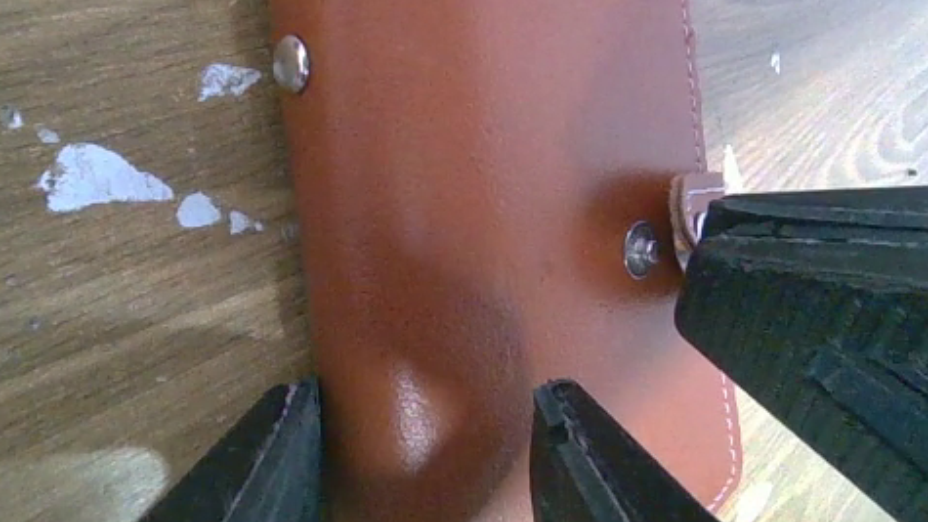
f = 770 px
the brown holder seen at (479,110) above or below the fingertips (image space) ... above
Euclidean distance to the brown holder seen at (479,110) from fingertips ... 4 cm
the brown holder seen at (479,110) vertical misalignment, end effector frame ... 4 cm up
